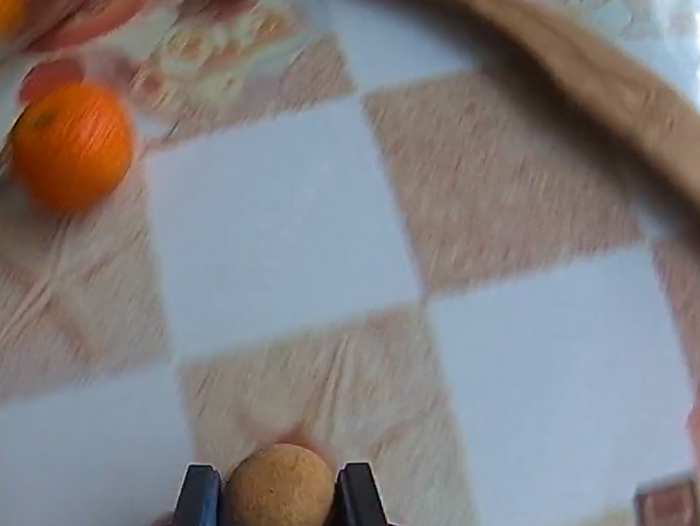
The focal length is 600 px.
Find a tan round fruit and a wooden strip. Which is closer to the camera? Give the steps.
Tan round fruit: at (276, 524), depth ≈ 10.2 cm
Wooden strip: at (655, 124), depth ≈ 13.6 cm
Comparison: 10.2 < 13.6
Closer to the camera: tan round fruit
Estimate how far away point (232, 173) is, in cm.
16.5
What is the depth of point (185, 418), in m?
0.153
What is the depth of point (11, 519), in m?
0.155
